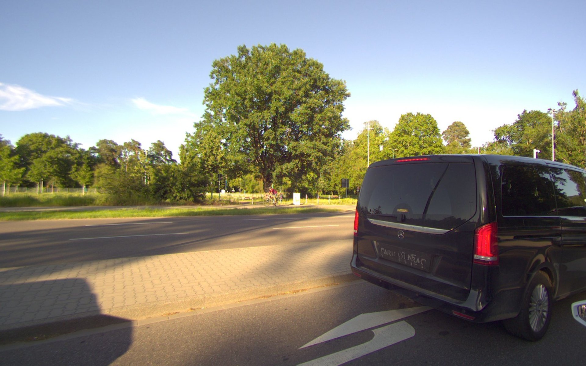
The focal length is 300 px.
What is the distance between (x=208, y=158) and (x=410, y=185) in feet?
84.4

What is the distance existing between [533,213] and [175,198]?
957 inches

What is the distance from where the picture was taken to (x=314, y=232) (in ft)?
30.9

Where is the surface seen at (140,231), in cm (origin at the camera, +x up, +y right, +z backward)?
(-135, -470, -915)

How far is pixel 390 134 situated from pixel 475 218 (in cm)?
7938

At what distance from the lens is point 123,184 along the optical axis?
2297 cm

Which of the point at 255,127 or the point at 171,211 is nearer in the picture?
the point at 171,211

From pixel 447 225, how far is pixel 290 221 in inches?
389

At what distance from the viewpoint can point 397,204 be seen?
3.37m

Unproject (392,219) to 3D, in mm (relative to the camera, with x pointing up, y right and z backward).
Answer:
(-378, 1100, -3409)

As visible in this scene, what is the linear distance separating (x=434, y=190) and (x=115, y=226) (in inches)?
413

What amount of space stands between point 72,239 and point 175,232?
2.43 metres

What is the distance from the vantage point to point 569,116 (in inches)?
1831

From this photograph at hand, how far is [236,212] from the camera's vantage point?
57.6 ft

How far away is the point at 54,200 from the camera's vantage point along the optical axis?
20120 millimetres

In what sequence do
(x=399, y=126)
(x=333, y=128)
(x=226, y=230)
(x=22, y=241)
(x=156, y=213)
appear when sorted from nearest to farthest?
(x=22, y=241) < (x=226, y=230) < (x=156, y=213) < (x=333, y=128) < (x=399, y=126)

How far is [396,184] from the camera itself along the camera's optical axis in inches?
131

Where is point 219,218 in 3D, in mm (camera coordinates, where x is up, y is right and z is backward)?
(-1387, -3275, -13069)

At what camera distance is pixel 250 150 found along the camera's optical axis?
3613 cm

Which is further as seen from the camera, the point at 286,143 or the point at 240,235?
the point at 286,143

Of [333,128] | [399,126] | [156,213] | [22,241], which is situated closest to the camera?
[22,241]

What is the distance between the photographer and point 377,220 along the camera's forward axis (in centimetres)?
362

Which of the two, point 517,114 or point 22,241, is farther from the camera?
point 517,114
